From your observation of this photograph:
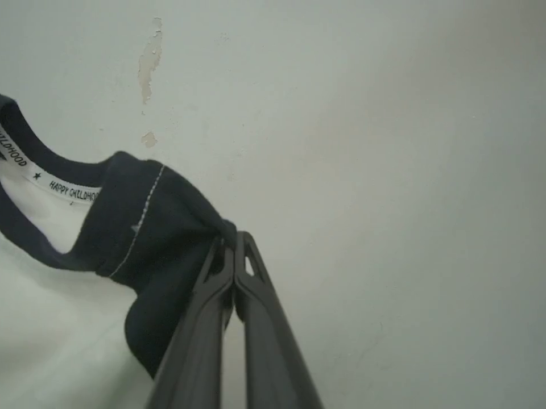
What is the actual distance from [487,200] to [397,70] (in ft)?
0.613

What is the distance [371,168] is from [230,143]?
17.4cm

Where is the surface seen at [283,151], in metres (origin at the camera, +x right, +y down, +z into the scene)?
(0.012, -0.066, 0.354)

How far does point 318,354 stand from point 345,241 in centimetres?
13.6

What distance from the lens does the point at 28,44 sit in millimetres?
316

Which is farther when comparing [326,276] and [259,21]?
[259,21]

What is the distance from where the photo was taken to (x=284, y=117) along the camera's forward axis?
0.360 m

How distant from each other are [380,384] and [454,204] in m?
0.225

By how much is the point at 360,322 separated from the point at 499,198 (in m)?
0.212

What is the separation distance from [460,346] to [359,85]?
32.8cm

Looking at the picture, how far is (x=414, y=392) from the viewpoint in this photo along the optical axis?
0.341 metres

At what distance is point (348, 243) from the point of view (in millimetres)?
320

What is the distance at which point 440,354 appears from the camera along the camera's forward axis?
33.5 cm

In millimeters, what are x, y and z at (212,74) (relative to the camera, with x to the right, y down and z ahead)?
(-79, -172, 359)

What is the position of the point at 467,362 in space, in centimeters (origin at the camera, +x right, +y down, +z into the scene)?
(22.0, 18.0, 33.9)

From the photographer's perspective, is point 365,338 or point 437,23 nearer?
point 365,338

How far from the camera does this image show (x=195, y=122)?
0.356 meters

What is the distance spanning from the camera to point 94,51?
33.8 cm

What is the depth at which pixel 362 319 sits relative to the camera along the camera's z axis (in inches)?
12.77

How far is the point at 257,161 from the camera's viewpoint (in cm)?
35.3
